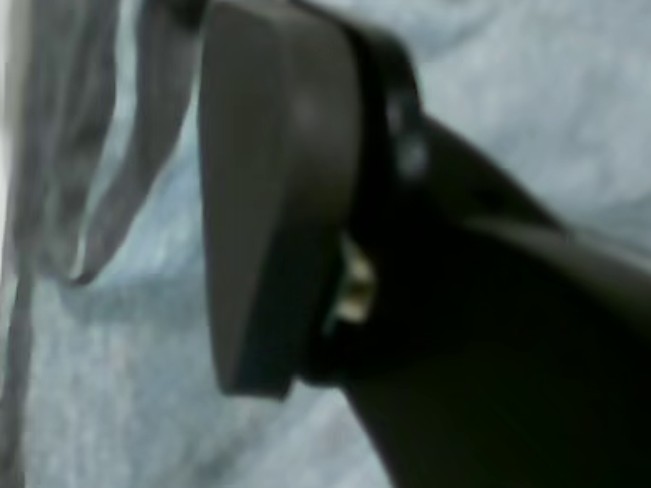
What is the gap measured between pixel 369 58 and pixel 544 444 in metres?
0.036

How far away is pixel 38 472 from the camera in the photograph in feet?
0.567

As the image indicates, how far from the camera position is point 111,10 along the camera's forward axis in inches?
6.25

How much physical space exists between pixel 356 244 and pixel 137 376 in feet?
0.347

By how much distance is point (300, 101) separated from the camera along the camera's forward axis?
86mm

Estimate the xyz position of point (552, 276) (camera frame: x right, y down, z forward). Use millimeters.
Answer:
(16, 2, 76)

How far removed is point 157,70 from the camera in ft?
0.539

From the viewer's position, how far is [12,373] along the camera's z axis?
0.551ft

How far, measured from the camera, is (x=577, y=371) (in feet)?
0.245

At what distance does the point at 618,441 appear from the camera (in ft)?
0.237

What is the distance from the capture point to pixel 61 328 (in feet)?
0.561

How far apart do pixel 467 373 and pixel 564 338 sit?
1.2cm

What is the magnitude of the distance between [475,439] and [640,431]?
0.058ft

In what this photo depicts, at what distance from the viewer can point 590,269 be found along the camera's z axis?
0.076 meters

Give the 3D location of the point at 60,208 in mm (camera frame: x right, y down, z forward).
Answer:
(-49, -6, 164)

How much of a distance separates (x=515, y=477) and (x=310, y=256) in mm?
25

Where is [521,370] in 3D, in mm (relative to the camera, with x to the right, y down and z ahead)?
(14, 10, 80)
